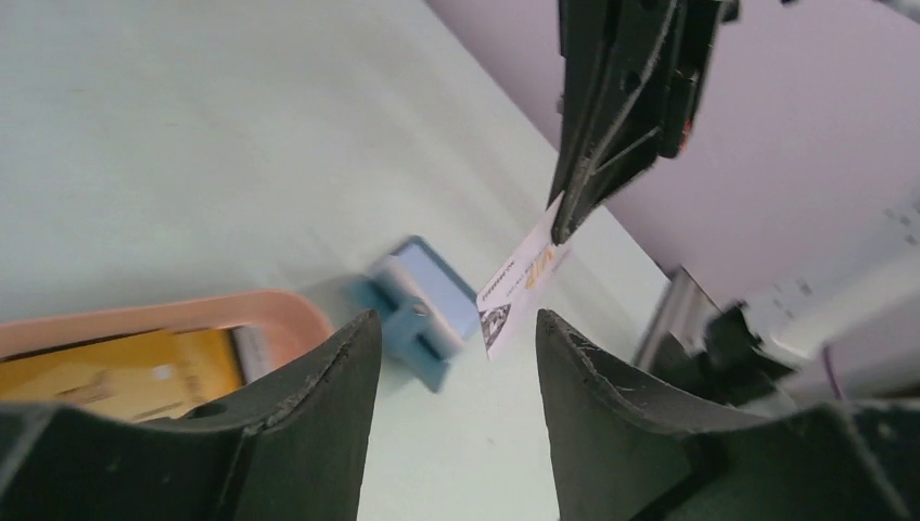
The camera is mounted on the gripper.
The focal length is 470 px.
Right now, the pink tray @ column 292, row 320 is 216 mm from the gripper tips.
